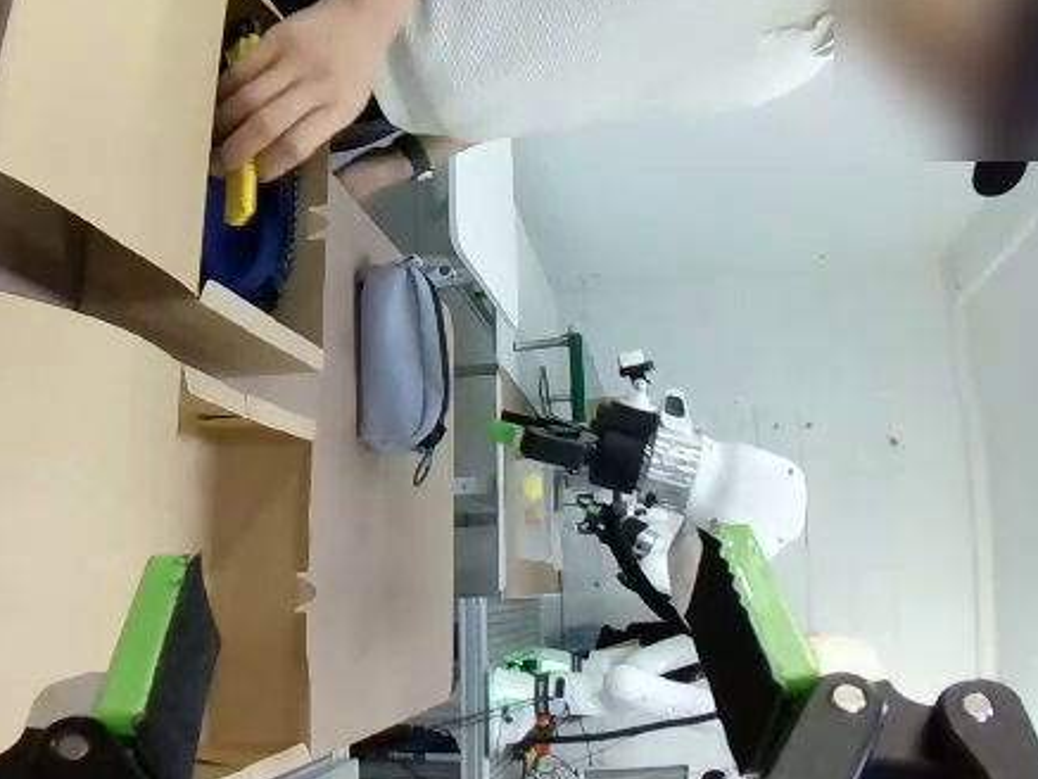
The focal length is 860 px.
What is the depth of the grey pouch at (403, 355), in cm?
98.1
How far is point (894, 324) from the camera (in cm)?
366.0
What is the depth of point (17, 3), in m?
0.304
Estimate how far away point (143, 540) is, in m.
0.400
